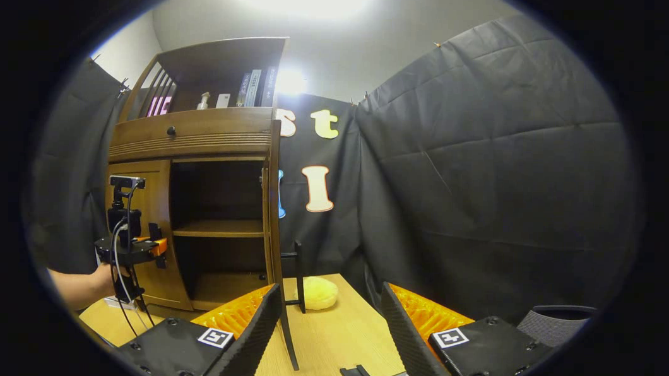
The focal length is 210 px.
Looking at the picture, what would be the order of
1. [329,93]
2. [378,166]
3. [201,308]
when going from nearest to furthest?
1. [201,308]
2. [378,166]
3. [329,93]

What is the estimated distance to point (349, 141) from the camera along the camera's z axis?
1502 mm

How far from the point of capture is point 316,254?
1.259 m

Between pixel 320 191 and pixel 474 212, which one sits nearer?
pixel 474 212

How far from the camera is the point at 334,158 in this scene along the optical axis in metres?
1.423

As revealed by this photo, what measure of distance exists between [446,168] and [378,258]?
66.2 cm

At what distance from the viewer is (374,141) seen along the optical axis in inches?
48.57

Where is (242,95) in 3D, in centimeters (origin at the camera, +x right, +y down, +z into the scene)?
(-33.7, -39.6, 62.7)

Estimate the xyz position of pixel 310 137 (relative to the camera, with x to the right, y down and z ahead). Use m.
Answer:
(-0.168, -0.414, 1.404)

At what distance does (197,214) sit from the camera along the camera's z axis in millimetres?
734

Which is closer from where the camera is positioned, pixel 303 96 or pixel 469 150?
pixel 469 150

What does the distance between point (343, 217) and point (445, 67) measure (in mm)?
1155

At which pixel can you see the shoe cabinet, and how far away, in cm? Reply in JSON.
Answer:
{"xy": [198, 139], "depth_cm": 43.3}

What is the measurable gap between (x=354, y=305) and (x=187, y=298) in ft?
1.928

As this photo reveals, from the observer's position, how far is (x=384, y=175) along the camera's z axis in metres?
1.116

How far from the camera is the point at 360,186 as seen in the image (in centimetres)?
133.0

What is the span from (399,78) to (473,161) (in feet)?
2.499

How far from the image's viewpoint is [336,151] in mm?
1442
